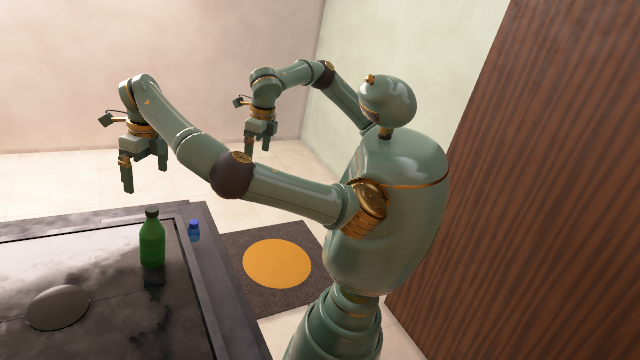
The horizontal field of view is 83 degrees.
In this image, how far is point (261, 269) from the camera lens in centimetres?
224.4

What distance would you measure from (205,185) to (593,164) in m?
2.508

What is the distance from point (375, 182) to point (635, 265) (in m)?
0.913

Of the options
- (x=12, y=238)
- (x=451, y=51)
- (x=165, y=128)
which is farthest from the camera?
(x=451, y=51)

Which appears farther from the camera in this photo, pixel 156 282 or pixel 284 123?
pixel 284 123

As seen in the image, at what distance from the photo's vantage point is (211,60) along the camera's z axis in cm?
310.0

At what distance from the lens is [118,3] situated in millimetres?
2587

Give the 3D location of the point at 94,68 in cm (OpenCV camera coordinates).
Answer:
(-169.5, -83.8, 273.0)

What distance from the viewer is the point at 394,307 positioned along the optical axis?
214.4 cm

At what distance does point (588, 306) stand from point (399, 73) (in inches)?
71.66

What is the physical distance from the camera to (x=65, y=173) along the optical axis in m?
2.699

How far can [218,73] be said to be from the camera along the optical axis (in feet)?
10.459

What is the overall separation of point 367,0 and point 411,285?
2123 mm

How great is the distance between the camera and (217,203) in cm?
274.9

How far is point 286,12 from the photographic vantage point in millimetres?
3182

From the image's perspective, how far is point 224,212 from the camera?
267.4 cm

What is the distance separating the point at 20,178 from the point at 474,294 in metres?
2.996

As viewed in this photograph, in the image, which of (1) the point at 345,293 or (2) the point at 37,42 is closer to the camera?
(1) the point at 345,293

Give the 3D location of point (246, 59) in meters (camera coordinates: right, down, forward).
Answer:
(-0.655, -1.075, 3.238)

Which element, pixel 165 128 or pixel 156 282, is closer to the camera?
pixel 165 128

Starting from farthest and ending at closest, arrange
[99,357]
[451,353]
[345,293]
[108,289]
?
[451,353] > [345,293] > [108,289] > [99,357]

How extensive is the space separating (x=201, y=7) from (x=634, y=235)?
298.6cm

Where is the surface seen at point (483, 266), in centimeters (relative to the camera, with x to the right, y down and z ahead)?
(71.5, 37.9, 158.9)
